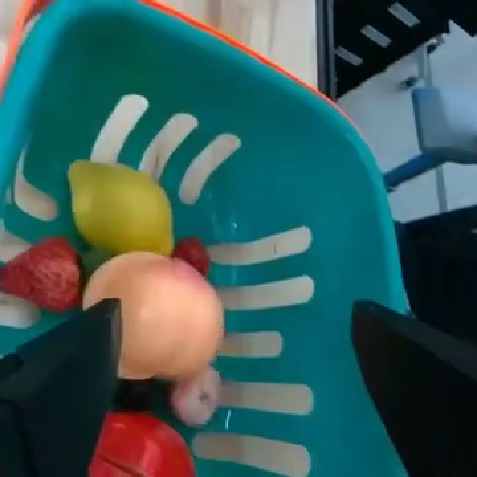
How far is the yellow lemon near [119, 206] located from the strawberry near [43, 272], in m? 0.043 metres
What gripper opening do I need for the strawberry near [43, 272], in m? 0.031 metres
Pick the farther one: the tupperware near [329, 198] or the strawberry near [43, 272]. the tupperware
